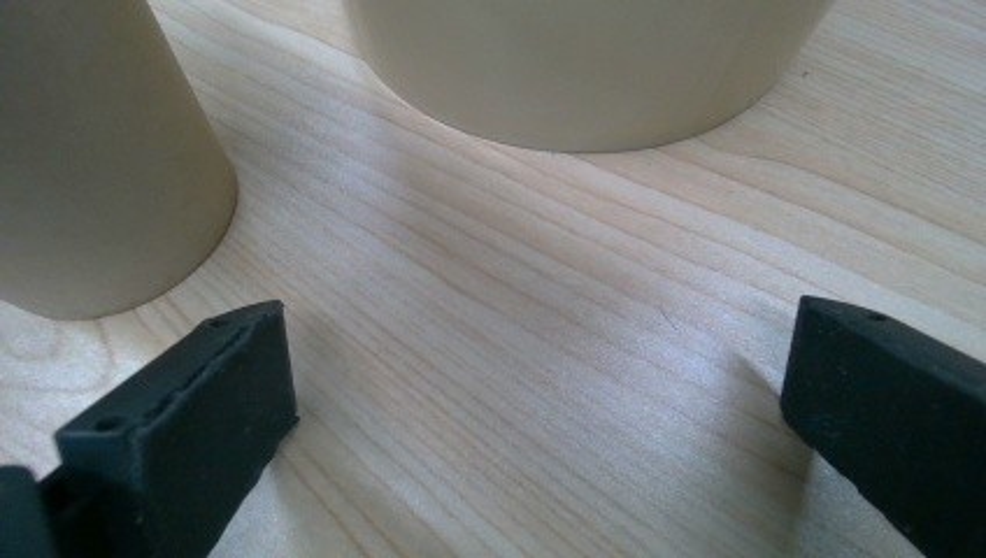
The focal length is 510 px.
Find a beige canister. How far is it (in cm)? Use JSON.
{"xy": [549, 75], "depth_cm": 10.5}
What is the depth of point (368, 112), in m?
0.130
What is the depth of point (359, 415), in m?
0.095
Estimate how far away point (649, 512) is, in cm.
8.7
